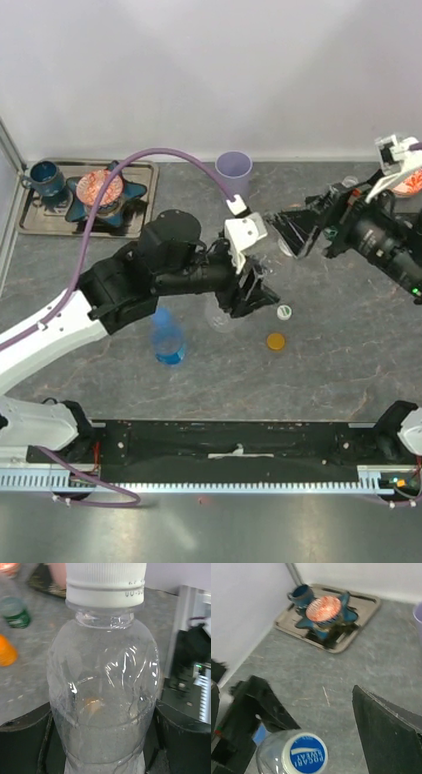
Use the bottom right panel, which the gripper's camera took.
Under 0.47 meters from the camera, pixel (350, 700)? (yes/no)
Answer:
No.
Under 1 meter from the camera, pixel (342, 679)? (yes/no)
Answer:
Yes.
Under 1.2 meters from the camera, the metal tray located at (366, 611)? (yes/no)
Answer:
Yes.
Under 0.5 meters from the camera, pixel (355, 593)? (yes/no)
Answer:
No.
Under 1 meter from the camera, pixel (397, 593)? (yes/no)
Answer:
Yes.
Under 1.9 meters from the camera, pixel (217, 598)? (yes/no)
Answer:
Yes.
